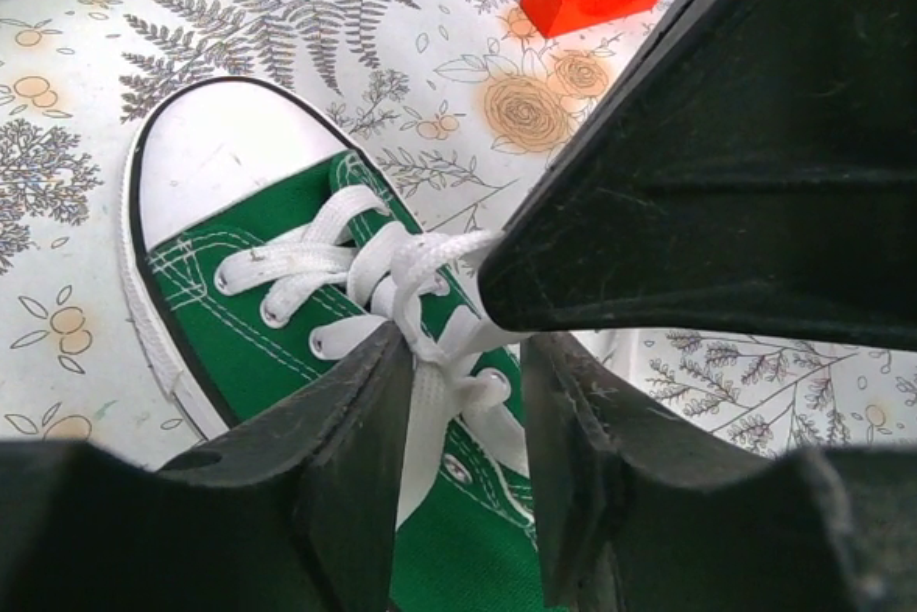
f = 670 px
- the sneaker L/R: Left
- claw tip to the red arch block distance: 0.217 m
- TCP to the sneaker along tool axis: 0.034 m
